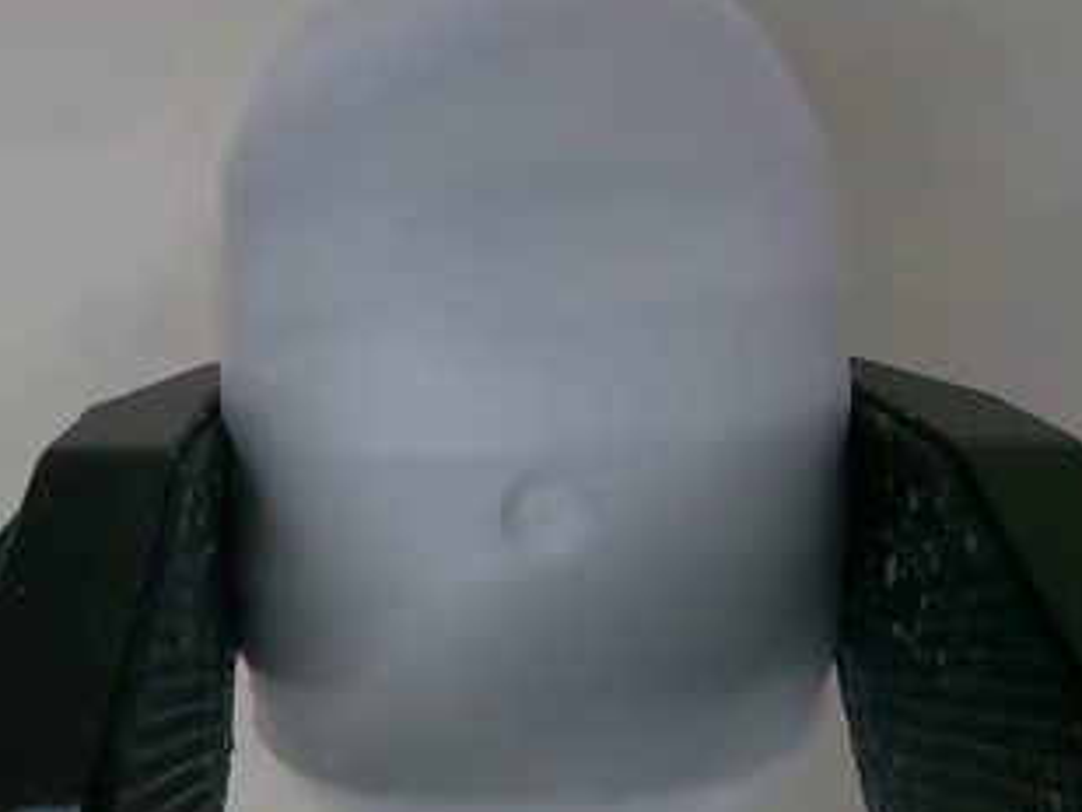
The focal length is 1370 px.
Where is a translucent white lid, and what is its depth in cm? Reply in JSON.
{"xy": [526, 250], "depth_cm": 7.9}
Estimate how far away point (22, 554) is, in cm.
7.0
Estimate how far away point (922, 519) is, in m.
0.076
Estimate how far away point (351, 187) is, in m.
0.083
